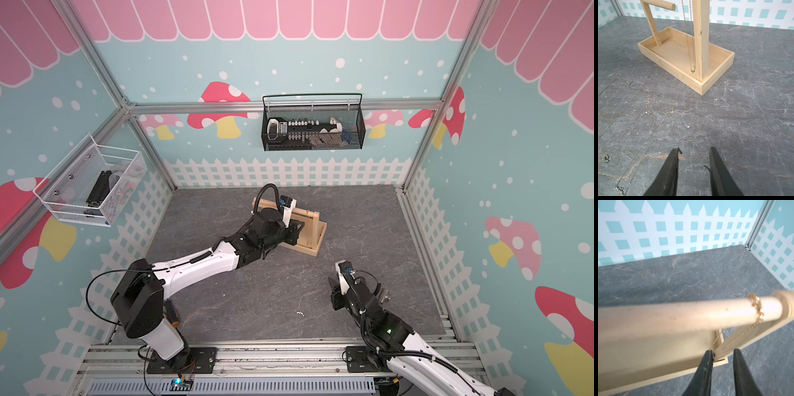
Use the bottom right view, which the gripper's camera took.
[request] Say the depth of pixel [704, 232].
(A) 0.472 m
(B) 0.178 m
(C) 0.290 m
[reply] (A) 0.472 m
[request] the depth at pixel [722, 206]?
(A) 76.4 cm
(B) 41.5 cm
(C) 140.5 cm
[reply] (B) 41.5 cm
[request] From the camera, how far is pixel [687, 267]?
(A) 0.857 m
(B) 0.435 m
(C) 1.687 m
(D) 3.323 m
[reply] (B) 0.435 m
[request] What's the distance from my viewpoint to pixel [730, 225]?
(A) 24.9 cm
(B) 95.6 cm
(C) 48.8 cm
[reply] (C) 48.8 cm
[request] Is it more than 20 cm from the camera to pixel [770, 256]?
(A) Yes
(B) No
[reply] (A) Yes
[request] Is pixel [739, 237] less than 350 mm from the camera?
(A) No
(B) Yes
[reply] (A) No
